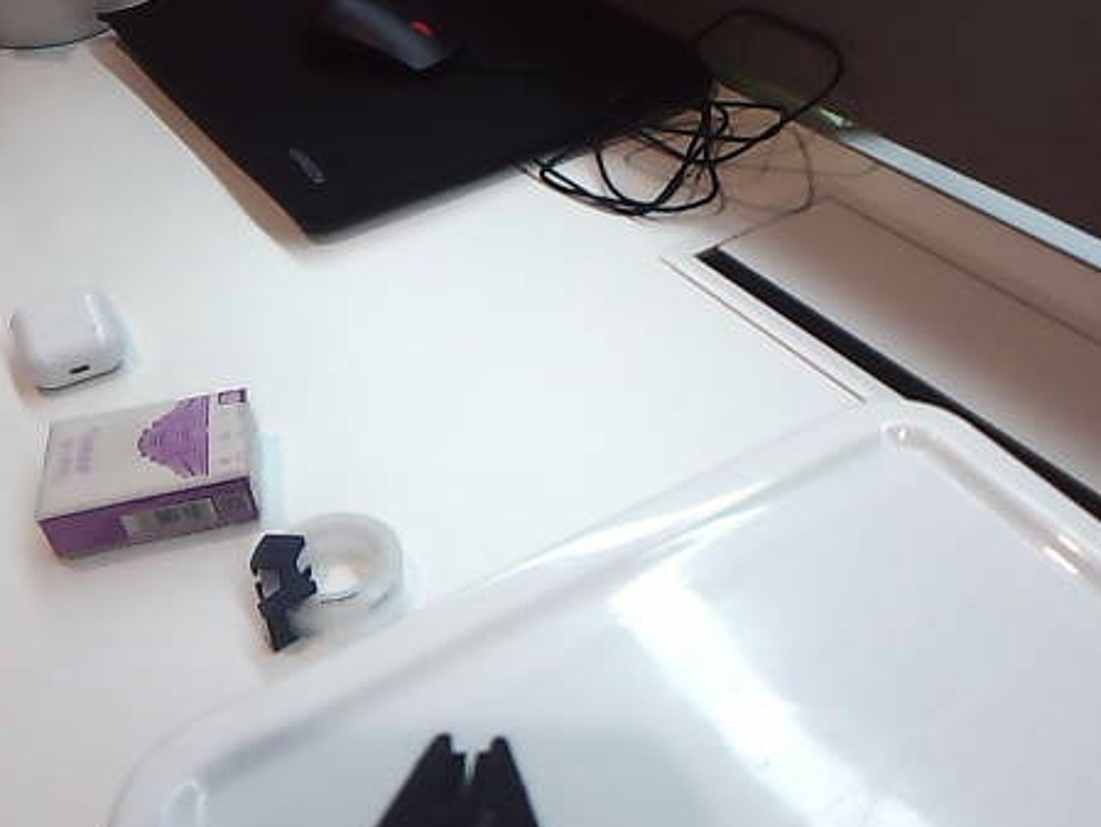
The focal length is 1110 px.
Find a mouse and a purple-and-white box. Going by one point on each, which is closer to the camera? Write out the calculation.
Mouse: at (359, 20), depth ≈ 80.9 cm
Purple-and-white box: at (140, 474), depth ≈ 44.5 cm
Compare the depths: 44.5 < 80.9
Answer: purple-and-white box
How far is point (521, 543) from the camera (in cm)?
44.4
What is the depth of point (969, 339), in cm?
54.2
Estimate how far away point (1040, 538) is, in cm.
43.0
